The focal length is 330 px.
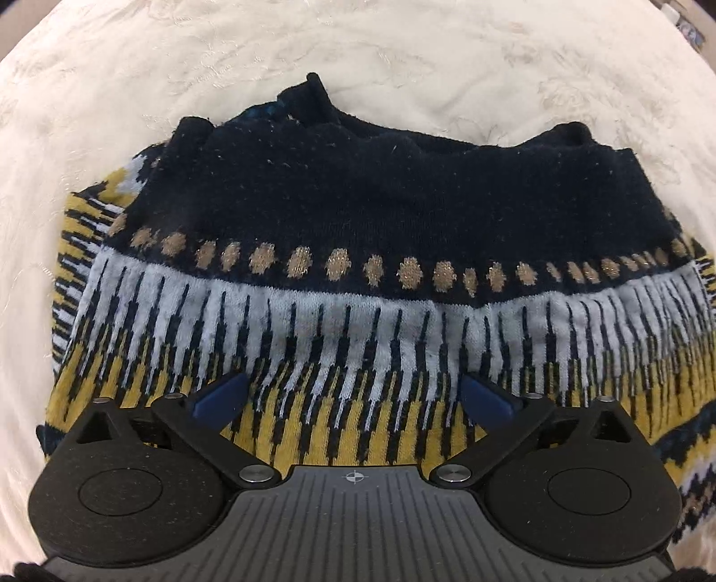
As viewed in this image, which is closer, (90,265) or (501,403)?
(501,403)

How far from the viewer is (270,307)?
0.117 meters

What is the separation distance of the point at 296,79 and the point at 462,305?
15.5cm

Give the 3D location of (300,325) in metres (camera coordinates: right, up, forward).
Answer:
(-0.018, -0.008, 0.116)

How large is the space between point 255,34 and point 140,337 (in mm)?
214

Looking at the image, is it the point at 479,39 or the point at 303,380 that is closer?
the point at 303,380

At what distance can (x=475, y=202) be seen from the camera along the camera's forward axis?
0.403 ft

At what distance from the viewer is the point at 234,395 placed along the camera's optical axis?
0.350 ft

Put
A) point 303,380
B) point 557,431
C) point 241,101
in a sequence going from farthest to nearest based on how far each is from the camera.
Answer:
point 241,101
point 303,380
point 557,431

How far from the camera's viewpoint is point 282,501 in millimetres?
54

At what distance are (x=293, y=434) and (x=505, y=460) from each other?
73 mm

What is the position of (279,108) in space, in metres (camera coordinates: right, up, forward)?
(-0.035, 0.095, 0.141)

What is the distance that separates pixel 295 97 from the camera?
0.471 feet

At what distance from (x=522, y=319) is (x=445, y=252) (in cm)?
3.9

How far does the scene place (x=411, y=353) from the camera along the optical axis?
11.6cm

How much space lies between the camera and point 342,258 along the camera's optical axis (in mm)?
120

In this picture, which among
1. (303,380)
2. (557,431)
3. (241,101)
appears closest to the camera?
(557,431)

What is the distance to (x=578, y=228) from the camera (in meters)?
0.120

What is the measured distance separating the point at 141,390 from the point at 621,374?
0.673 ft

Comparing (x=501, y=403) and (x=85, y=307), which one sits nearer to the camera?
(x=501, y=403)

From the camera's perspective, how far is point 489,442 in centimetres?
7.0

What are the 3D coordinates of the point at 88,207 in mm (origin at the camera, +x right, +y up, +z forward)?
(-134, 48, 126)

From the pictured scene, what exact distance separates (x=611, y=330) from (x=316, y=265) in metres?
0.130
